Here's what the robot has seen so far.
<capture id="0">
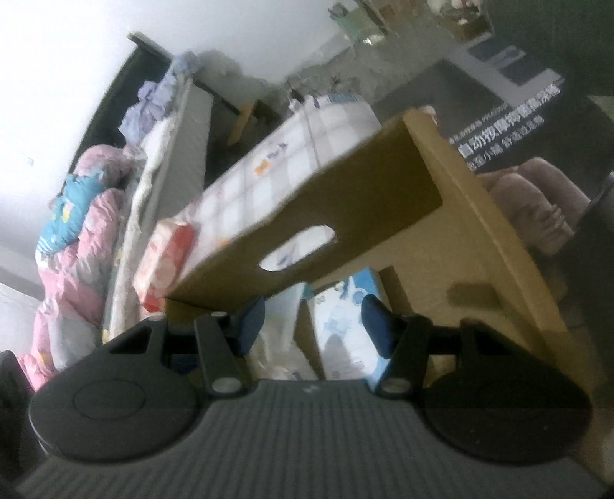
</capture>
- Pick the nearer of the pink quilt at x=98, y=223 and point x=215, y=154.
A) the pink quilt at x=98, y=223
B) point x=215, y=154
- A
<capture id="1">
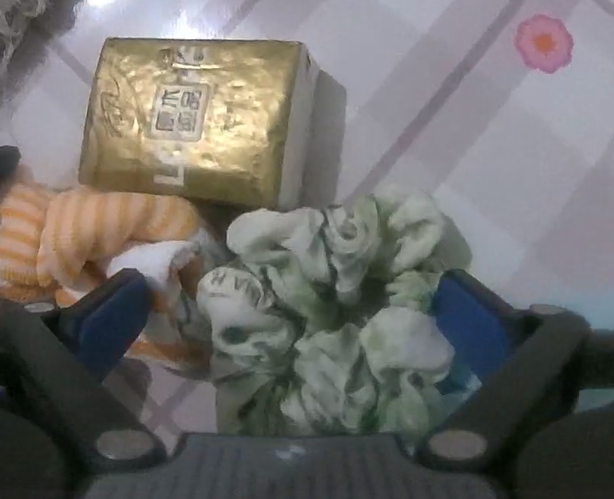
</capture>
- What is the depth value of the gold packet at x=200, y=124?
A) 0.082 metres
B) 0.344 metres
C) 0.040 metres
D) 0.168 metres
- D
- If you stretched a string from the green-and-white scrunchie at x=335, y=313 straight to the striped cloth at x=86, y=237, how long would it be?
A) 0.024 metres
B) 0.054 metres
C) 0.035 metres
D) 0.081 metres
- D
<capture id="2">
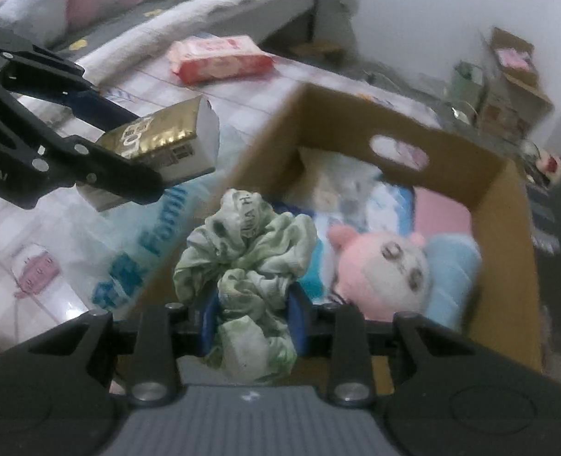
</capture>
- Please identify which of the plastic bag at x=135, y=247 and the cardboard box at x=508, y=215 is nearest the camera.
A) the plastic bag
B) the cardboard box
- A
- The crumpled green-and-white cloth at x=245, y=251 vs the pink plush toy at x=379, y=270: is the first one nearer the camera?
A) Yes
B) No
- A
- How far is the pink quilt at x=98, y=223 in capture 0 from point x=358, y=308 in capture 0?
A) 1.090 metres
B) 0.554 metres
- A
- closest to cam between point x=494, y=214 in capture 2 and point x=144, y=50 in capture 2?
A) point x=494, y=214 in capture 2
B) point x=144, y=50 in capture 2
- A
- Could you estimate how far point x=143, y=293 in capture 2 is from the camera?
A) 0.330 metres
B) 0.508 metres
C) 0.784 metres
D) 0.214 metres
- D
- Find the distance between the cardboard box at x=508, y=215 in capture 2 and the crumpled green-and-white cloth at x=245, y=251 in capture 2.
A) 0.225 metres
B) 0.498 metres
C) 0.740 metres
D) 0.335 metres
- D
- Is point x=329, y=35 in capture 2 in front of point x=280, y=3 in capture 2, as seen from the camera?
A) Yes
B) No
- B
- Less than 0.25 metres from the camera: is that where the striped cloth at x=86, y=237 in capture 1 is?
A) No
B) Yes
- B
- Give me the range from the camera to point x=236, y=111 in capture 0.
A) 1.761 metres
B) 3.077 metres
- A
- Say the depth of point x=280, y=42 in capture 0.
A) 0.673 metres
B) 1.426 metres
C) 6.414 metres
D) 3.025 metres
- B
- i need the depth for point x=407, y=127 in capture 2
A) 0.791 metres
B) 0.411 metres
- B
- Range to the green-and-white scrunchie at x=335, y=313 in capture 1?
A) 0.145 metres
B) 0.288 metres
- A
